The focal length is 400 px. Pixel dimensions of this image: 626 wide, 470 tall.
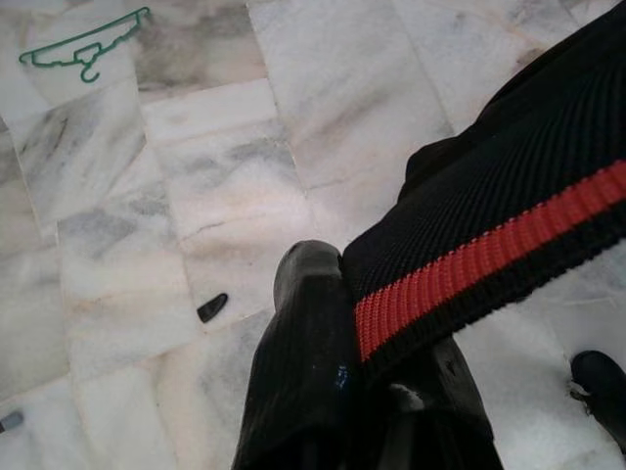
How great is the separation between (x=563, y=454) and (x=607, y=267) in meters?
0.310

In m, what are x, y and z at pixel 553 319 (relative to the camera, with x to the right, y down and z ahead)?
(0.392, 0.142, 0.654)

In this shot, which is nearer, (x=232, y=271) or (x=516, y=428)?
(x=516, y=428)

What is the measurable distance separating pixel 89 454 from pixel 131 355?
0.183 m

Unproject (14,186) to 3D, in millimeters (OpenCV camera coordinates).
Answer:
(-705, -111, 908)

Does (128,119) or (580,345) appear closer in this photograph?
(580,345)

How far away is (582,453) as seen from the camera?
1.951ft

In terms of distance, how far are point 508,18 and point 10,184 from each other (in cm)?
117.8

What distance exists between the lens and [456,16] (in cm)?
85.5

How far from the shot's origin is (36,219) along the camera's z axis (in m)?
0.871

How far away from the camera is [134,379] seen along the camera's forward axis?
0.732 metres

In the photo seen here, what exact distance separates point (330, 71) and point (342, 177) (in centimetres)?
25.4

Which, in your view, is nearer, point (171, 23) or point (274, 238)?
point (274, 238)

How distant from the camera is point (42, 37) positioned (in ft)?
3.407

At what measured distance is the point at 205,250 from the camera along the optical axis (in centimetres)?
77.9

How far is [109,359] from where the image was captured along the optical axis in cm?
75.1

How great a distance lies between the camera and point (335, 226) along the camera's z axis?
0.755 m

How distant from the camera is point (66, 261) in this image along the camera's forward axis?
828mm

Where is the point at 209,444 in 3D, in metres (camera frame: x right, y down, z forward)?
(-0.190, 0.368, 0.689)

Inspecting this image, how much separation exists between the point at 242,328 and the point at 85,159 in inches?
21.63

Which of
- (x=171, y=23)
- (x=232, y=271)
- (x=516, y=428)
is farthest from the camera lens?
(x=171, y=23)

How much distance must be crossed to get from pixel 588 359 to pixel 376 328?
0.709 m

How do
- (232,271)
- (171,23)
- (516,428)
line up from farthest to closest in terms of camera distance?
(171,23) > (232,271) > (516,428)
